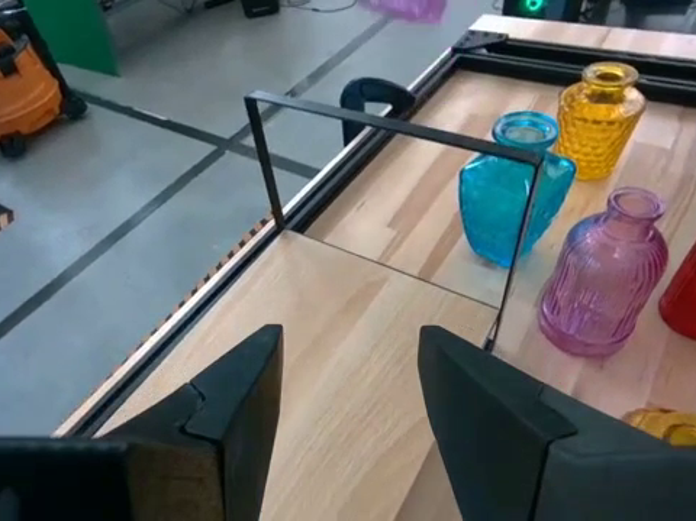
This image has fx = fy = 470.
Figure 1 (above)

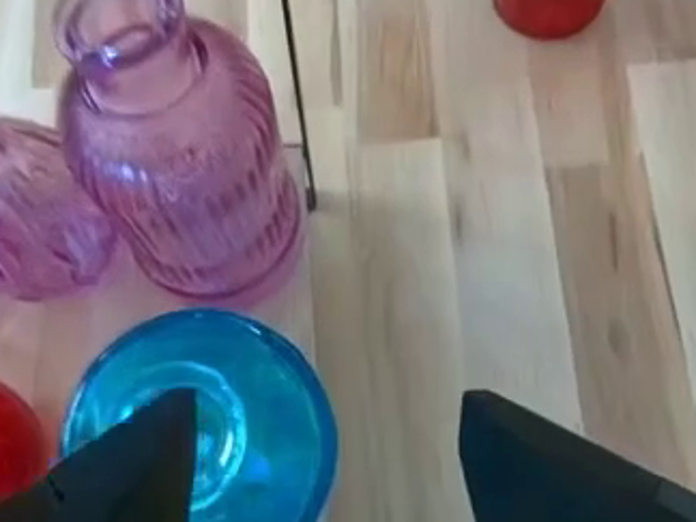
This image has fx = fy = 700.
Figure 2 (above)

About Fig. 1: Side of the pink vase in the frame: right.
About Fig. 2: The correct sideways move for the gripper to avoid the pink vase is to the right.
